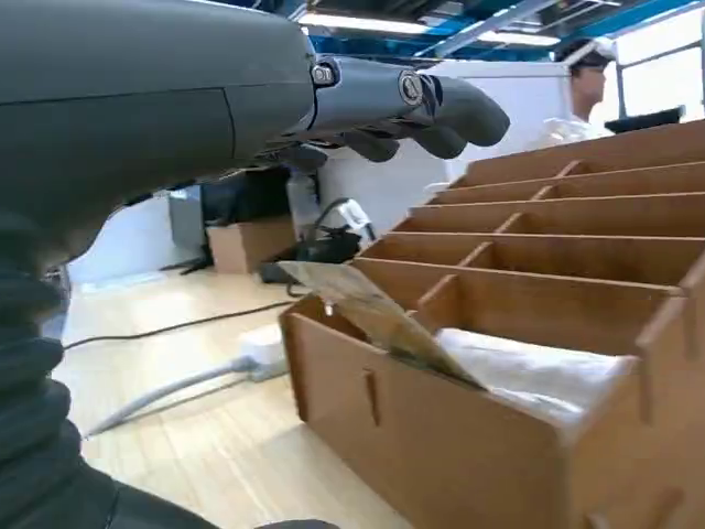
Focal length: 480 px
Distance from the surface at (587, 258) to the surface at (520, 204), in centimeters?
Estimated: 5.9 centimeters.
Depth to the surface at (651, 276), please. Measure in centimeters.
15.2 centimeters.
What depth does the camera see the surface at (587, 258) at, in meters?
0.172 meters or so.
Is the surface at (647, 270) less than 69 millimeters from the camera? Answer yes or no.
No
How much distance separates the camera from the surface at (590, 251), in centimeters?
Close to 17.0 centimeters.
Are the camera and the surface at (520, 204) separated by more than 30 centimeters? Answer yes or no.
No
